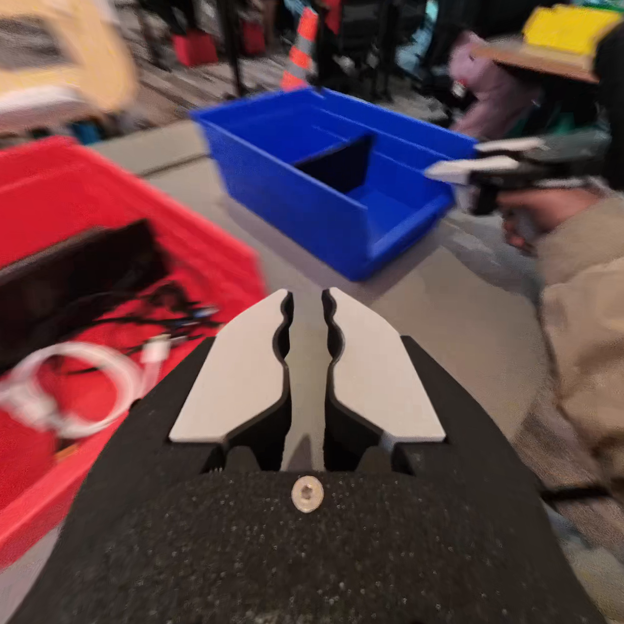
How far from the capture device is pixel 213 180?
1.410ft

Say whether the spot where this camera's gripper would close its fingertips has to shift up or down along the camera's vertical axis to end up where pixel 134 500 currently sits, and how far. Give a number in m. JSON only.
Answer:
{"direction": "down", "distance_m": 0.047}

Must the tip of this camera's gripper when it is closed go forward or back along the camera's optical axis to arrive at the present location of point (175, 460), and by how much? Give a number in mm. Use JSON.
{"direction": "back", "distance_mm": 85}

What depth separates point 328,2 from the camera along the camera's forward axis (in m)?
2.05

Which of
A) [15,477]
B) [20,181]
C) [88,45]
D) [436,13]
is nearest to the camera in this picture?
[15,477]

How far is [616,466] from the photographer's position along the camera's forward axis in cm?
19.2

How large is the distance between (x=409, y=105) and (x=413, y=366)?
3519mm

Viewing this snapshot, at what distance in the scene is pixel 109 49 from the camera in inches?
11.65

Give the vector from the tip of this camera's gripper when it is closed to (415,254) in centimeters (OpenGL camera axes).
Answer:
(13.6, 6.4, -19.5)

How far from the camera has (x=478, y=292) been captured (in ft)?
0.99

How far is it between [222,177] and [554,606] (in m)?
0.45

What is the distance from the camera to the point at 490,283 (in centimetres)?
31.1

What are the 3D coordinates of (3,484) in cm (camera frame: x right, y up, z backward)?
(-21.0, -11.8, -17.9)

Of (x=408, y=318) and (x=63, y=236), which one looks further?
(x=63, y=236)

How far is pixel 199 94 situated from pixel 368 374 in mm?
3664

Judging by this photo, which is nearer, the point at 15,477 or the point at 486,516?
the point at 486,516

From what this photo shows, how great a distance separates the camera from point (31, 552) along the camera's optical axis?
0.16m

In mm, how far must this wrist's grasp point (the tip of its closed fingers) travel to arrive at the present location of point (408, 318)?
170

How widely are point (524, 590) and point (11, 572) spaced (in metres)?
0.27

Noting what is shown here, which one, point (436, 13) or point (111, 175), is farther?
point (436, 13)

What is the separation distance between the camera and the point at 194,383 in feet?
0.25

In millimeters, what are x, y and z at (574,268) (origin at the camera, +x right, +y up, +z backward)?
(239, 40, -238)

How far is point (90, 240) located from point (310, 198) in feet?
0.64

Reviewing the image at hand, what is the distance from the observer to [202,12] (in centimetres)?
364.2

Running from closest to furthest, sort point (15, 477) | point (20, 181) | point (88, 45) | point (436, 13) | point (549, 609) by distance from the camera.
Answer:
1. point (549, 609)
2. point (15, 477)
3. point (20, 181)
4. point (88, 45)
5. point (436, 13)

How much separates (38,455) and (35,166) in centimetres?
27.4

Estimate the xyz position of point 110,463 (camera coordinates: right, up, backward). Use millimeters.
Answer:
(-44, -33, -57)
